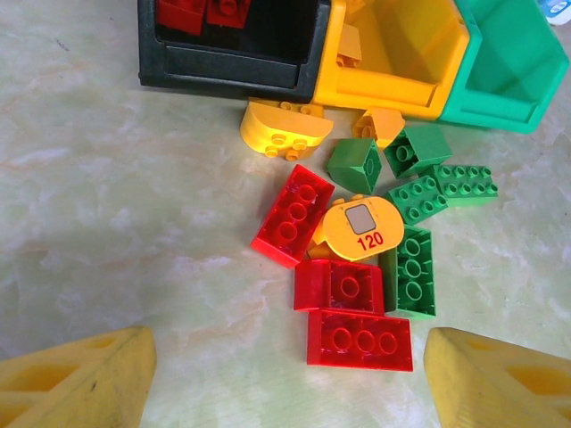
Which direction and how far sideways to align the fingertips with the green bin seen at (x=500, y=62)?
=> right by 22.2 cm
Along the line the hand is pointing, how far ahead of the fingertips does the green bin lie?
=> 33.8 cm
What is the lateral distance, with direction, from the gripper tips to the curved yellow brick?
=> left by 0.5 cm
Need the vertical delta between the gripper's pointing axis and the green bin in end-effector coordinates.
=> up by 3.3 cm
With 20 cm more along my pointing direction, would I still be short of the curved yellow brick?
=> no
